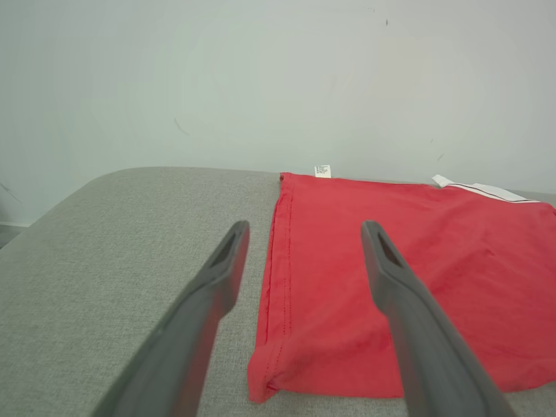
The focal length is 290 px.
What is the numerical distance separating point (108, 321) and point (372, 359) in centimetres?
19.5

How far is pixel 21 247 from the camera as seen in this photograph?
309 millimetres

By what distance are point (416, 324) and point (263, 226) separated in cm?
25.9

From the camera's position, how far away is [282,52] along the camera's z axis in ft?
1.70

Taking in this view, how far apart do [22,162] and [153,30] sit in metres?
0.44

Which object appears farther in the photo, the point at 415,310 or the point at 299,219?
the point at 299,219

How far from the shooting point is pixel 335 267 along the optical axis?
0.26 m

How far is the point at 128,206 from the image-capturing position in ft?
1.19

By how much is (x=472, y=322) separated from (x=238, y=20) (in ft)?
1.82

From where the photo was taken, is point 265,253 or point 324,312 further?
point 265,253

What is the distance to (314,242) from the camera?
29.0 centimetres

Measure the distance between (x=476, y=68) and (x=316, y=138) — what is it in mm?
341

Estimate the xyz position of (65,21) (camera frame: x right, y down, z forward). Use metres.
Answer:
(-0.384, -0.338, 0.514)

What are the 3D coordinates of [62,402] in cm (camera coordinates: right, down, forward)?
(-13.3, 12.0, 18.1)

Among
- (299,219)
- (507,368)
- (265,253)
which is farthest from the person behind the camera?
(299,219)

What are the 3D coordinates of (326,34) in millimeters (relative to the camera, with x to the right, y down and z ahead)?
(88, -316, 498)

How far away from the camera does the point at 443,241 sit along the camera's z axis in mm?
293

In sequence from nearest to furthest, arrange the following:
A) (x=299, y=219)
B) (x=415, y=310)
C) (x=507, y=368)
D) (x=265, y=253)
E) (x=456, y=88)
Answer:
(x=415, y=310), (x=507, y=368), (x=265, y=253), (x=299, y=219), (x=456, y=88)

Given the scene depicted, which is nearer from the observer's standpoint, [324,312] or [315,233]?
[324,312]

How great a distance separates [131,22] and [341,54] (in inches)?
15.02

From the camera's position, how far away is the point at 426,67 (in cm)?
51.5

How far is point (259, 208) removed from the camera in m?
0.35

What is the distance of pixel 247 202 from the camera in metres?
0.36
